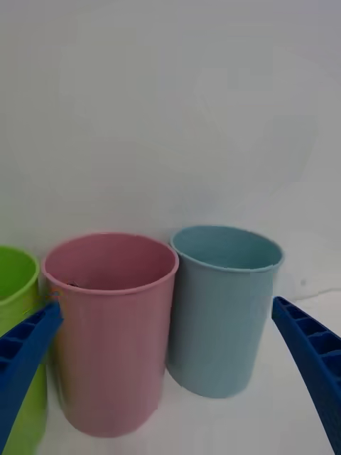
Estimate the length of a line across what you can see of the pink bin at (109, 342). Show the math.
Physical size: about 26.4 cm
Edge pixels: (88, 434), (114, 233)
Size in the image = sqrt((114 - 88)^2 + (434 - 233)^2) = 203 px
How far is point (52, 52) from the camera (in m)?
0.332
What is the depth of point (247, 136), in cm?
46.4
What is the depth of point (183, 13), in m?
0.368
